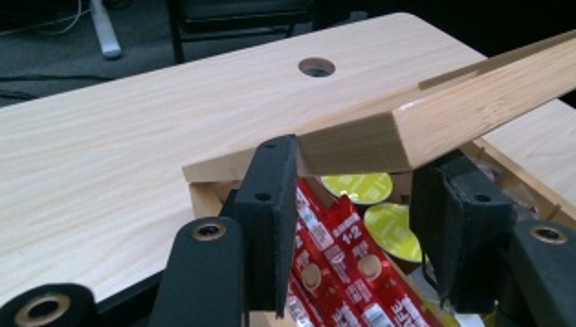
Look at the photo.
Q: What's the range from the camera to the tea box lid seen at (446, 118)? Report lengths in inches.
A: I'd say 3 inches.
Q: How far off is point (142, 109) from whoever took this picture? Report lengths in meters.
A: Close to 0.45 meters.
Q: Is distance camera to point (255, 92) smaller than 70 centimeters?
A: yes
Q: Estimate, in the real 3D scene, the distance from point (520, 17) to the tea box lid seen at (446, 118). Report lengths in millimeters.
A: Somewhere around 1151 millimeters.
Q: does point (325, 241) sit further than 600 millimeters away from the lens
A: no
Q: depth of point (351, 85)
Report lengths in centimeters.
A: Depth: 51 centimeters.
